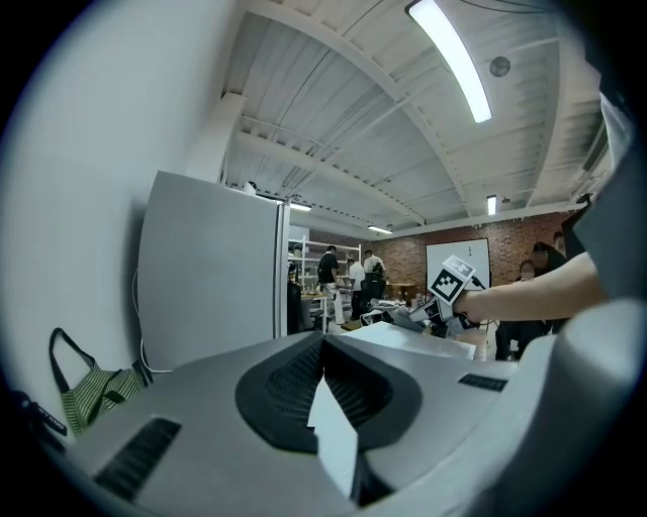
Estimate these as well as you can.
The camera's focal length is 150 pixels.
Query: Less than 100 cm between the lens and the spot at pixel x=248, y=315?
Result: Yes.
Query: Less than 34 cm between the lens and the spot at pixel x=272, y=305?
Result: No.
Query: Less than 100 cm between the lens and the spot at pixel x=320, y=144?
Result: No.
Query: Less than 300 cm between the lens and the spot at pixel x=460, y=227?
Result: No.
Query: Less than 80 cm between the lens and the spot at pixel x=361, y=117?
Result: No.
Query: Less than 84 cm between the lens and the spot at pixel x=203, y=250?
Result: Yes.
